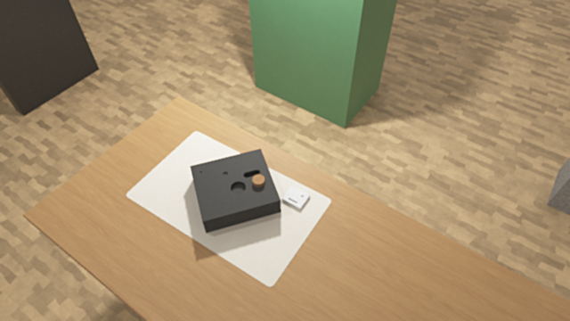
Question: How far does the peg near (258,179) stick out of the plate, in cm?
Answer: Approx. 1.4 centimetres

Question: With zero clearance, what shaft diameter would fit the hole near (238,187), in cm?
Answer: Approx. 4.2 centimetres

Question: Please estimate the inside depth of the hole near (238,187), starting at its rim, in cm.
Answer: Approx. 1.2 centimetres

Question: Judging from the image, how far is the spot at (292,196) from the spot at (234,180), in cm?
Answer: Approx. 16.9 centimetres

